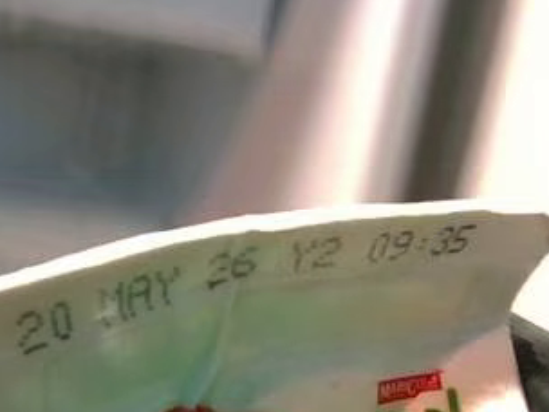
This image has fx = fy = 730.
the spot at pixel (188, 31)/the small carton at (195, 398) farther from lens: the spot at pixel (188, 31)
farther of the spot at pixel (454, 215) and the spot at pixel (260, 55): the spot at pixel (260, 55)
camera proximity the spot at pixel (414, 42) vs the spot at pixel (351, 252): the spot at pixel (351, 252)
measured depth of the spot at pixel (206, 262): 62 mm
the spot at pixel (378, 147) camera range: 273 mm
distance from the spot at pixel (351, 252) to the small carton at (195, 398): 20 mm
